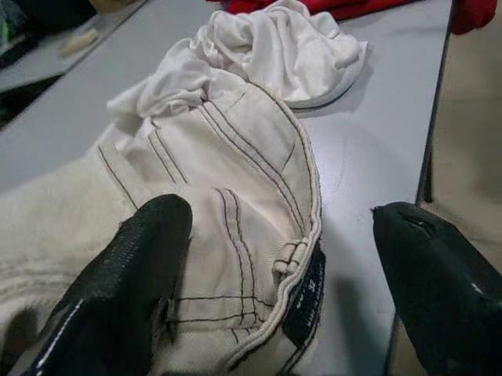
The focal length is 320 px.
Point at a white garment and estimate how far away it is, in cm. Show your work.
Position in the image: (290, 51)
Opposite edges: (157, 68), (365, 46)
Apparent size = sqrt((365 - 157)^2 + (68 - 46)^2) = 209 px
Actual size: about 18.4 cm
Depth = focal length * actual size / apparent size = 320 * 18.4 / 209 = 28.2 cm
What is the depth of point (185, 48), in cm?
30.9
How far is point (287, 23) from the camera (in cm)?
28.6
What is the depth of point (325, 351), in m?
0.132
